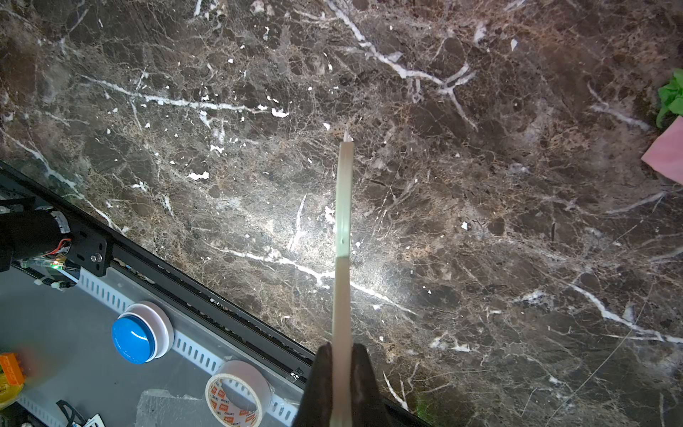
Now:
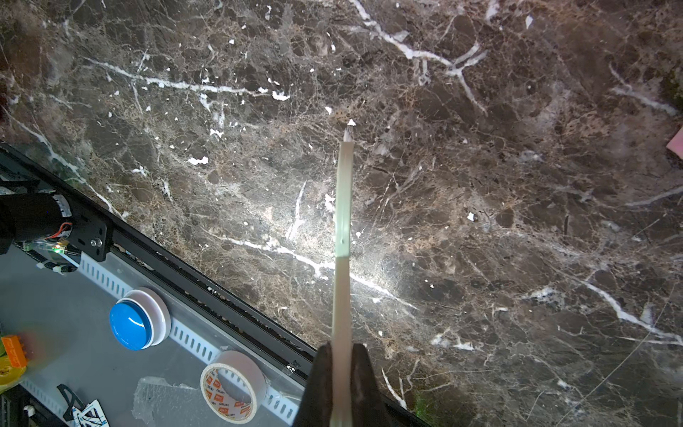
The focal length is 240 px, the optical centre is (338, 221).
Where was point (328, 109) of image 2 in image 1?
[326, 125]
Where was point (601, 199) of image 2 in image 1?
[584, 208]
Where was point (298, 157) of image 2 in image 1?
[298, 171]
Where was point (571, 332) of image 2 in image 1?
[560, 331]
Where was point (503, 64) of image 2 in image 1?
[491, 83]
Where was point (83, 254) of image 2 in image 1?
[82, 269]
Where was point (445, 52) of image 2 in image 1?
[437, 71]
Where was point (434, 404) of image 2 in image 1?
[434, 404]
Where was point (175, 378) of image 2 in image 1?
[179, 389]
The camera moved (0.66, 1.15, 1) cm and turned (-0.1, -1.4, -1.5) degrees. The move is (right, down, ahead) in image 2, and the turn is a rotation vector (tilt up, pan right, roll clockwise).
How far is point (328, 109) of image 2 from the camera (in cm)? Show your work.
In image 1: (326, 125)
Lens distortion: small
Without the rotation = (326, 125) rotated by (0.1, 1.4, 1.5) degrees = (334, 124)
Parallax in y = 124 - 109 = 15 px
Pixels from centre = 124 - 221 = -97 px
Depth = (focal length · move down - pixels from centre · move ahead) / parallax = (240 · 1.15 - (-97) · 1) / 15 = (276 - (-97)) / 15 = 373 / 15 = 24.9 cm
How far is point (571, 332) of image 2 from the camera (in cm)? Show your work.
In image 1: (560, 331)
Lens distortion: small, but non-square pixels can throw off triangulation
Estimated depth ≈ 23.3 cm
